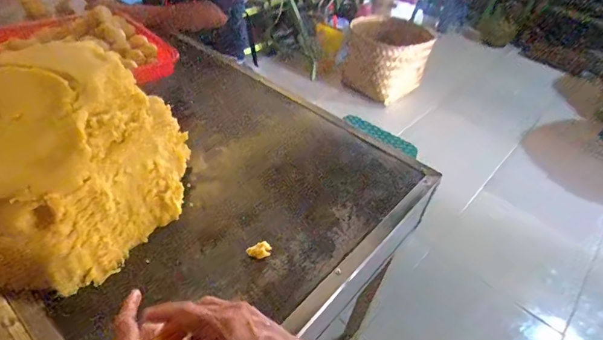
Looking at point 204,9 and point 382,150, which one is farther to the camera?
point 204,9

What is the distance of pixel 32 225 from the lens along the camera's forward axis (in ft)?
1.356

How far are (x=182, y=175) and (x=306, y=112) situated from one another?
0.300 meters

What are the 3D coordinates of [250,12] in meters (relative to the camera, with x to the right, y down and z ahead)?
(-0.318, -0.980, 2.358)

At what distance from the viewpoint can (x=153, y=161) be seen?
548 millimetres

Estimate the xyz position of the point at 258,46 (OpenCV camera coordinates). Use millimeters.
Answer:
(-273, -778, 2396)

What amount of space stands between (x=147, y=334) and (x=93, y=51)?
35.2cm

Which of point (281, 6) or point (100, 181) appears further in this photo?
point (281, 6)

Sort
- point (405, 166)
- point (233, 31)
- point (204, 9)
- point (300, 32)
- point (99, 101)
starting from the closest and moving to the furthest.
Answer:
point (99, 101) → point (405, 166) → point (204, 9) → point (233, 31) → point (300, 32)

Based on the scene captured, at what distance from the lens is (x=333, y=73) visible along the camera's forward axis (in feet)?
7.157

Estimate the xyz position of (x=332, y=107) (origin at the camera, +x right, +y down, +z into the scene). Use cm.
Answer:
(18.9, -38.3, 233.9)

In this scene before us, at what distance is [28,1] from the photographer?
96.7 cm

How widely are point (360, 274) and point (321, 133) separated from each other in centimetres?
46.0

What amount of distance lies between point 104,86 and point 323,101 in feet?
6.350

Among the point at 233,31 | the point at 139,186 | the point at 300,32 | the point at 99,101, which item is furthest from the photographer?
the point at 300,32

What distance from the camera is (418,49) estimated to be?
2.037 meters

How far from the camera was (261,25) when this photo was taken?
2378 millimetres

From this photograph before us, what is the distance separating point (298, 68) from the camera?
230.3 centimetres

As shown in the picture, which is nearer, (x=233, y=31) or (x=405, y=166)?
(x=405, y=166)

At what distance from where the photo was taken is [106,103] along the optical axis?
1.511 ft

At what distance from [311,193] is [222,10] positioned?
0.725 metres

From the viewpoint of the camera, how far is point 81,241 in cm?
45.9

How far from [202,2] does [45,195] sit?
2.863ft
